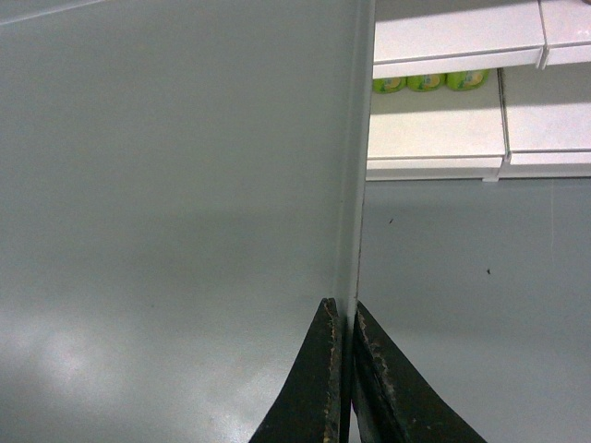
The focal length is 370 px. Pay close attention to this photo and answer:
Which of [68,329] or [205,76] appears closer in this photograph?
[68,329]

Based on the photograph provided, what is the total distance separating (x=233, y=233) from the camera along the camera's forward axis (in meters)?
0.12

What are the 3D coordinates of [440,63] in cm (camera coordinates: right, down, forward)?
(26.6, -31.9, 70.9)

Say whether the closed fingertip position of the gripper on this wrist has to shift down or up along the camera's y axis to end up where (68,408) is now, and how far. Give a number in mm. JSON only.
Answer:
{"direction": "down", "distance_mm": 43}

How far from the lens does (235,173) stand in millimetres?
134

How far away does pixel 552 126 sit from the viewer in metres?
0.85

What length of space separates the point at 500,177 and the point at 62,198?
1.00 meters

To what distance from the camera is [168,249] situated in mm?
130

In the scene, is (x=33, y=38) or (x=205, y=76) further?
(x=33, y=38)

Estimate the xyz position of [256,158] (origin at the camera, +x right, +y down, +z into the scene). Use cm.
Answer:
(-1.7, -2.5, 13.3)

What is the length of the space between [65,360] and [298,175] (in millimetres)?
108

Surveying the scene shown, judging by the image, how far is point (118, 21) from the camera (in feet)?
0.62

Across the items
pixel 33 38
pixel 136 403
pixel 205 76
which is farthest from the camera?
pixel 33 38

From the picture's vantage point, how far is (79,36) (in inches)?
7.71

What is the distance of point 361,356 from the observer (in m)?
0.08

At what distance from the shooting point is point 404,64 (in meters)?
0.72

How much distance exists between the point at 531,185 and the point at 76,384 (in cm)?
103.3

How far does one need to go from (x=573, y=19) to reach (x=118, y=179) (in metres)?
0.83

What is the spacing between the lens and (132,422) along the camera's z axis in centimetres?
12.6

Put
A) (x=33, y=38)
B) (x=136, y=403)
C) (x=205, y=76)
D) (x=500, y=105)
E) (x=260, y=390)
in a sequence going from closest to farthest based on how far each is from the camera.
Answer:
(x=260, y=390)
(x=136, y=403)
(x=205, y=76)
(x=33, y=38)
(x=500, y=105)

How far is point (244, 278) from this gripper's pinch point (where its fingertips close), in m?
0.03

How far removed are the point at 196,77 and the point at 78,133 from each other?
6.3cm

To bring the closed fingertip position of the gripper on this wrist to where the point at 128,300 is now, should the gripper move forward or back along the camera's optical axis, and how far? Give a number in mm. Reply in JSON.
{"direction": "forward", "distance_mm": 24}

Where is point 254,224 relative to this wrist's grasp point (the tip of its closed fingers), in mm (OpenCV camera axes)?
(-25, -24, 22)

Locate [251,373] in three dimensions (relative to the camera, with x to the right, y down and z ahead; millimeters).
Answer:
(-14, 42, 105)

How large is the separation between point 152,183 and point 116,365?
68 mm
